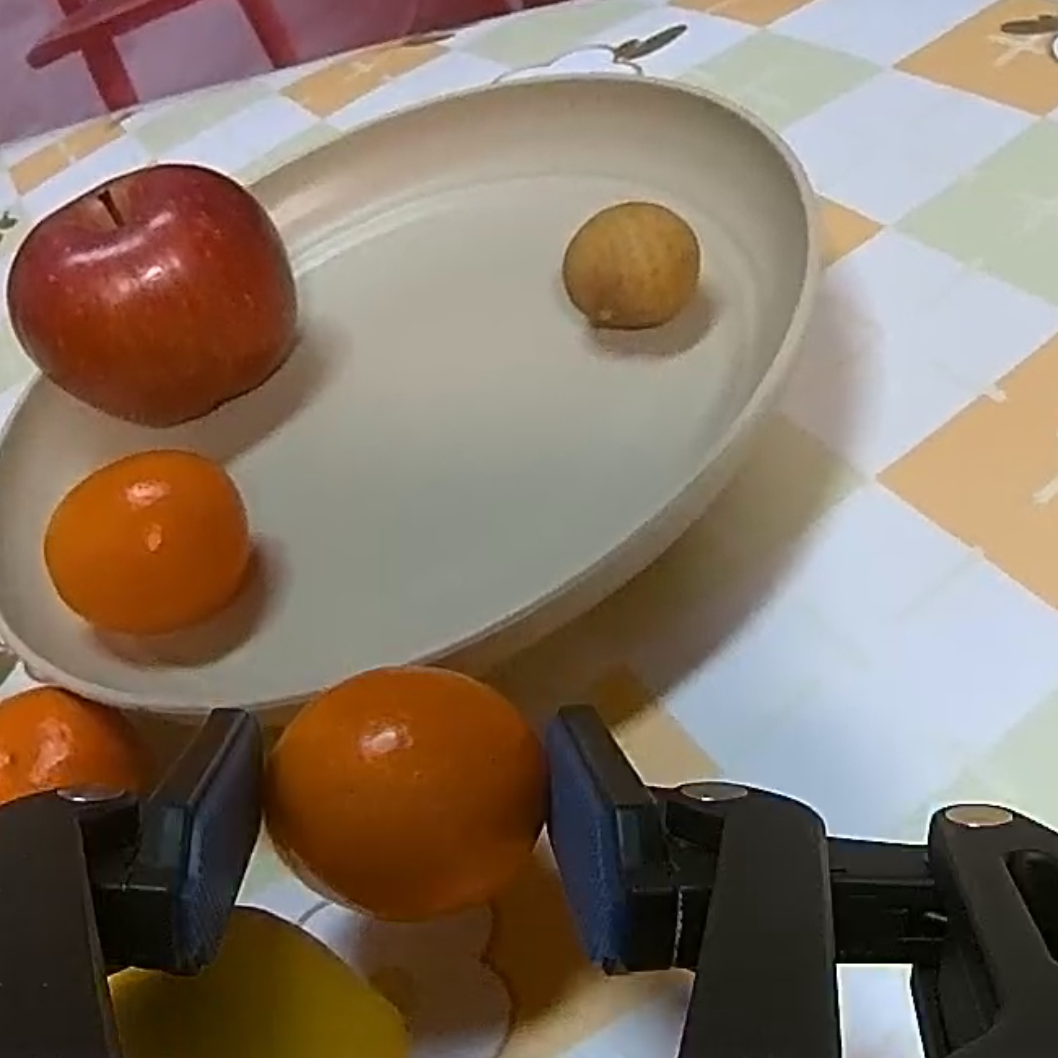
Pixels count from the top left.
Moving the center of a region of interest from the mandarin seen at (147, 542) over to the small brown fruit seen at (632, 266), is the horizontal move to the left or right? right
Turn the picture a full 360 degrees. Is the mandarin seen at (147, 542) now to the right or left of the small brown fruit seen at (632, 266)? left
